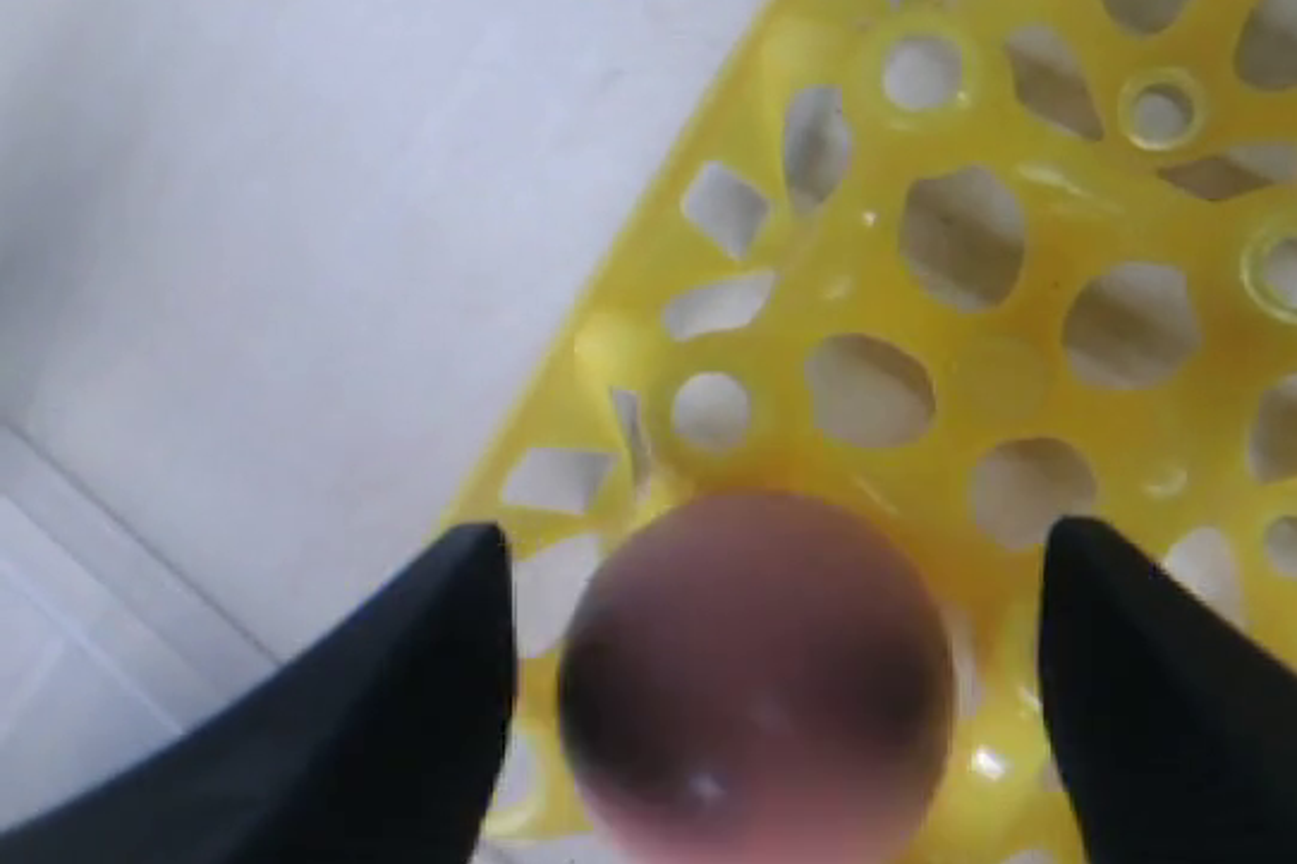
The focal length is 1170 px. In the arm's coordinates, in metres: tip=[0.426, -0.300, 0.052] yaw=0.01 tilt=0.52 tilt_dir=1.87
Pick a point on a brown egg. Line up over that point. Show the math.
Brown egg: pixel (757, 664)
Going straight down, the gripper lands at: (778, 612)
Error right in the image ≈ -0.001 m
Error up in the image ≈ -0.004 m
Image right, in the arm's axes = (cos(yaw), sin(yaw)) = (cos(0.01), sin(0.01)) = (1.000, 0.010)
Image up, in the arm's axes = (-sin(yaw), cos(yaw)) = (-0.010, 1.000)
Move = error right × image right + error up × image up = -0.001 × (1.000, 0.010) + (-0.004) × (-0.010, 1.000) = (-0.001, -0.004) m
New position = tip + move = (0.426, -0.300) + (-0.001, -0.004) = (0.425, -0.304) m
Distance to move = √((-0.001)² + (-0.004)²) = 0.004 m
Lined up already (within 0.02 m)? 0.004 < 0.02, so yes
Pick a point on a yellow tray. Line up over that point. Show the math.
Yellow tray: pixel (1097, 185)
Going straight down, the gripper lands at: (778, 612)
Error right in the image ≈ 0.035 m
Error up in the image ≈ 0.048 m
Image right, in the arm's axes = (cos(yaw), sin(yaw)) = (cos(0.01), sin(0.01)) = (1.000, 0.010)
Image up, in the arm's axes = (-sin(yaw), cos(yaw)) = (-0.010, 1.000)
Move = error right × image right + error up × image up = 0.035 × (1.000, 0.010) + 0.048 × (-0.010, 1.000) = (0.035, 0.048) m
New position = tip + move = (0.426, -0.300) + (0.035, 0.048) = (0.461, -0.252) m
Distance to move = √(0.035² + 0.048²) = 0.059 m
Lined up already (within 0.02 m)? 0.059 ≥ 0.02, so no
